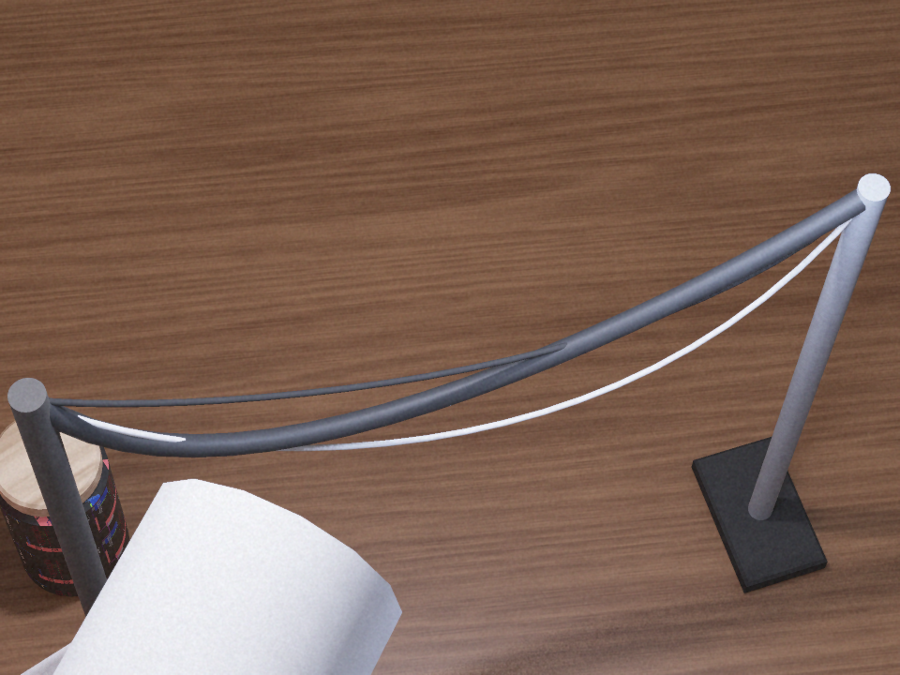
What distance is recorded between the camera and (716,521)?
143.7 cm

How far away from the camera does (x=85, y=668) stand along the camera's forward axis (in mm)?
761

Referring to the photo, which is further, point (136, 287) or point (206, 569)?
point (136, 287)

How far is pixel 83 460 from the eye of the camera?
4.281 ft

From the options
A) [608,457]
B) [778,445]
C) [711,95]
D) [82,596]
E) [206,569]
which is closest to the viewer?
[206,569]

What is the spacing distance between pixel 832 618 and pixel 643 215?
313mm

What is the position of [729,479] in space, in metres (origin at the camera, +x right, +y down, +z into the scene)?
(0.180, 0.091, 1.443)

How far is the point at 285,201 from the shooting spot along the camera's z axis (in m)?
1.55

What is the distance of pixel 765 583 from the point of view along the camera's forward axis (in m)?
1.42

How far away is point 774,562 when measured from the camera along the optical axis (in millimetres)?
1417

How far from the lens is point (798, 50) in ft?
5.31

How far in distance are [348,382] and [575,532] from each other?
0.18 m

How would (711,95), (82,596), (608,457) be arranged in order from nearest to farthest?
1. (82,596)
2. (608,457)
3. (711,95)

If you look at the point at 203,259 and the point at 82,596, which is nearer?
the point at 82,596

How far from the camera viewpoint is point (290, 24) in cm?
162.0

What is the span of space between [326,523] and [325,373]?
10.8 centimetres

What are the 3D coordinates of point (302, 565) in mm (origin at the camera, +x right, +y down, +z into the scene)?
(-51, 79, 774)

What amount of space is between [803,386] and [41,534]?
0.45 m

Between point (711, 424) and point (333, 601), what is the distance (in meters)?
0.73

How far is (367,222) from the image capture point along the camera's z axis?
154.5 cm

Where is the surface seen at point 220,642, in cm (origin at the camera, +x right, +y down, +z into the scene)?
(-7.7, 10.3, 75.6)

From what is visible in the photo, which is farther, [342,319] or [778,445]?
[342,319]

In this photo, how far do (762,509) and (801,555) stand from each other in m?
0.04
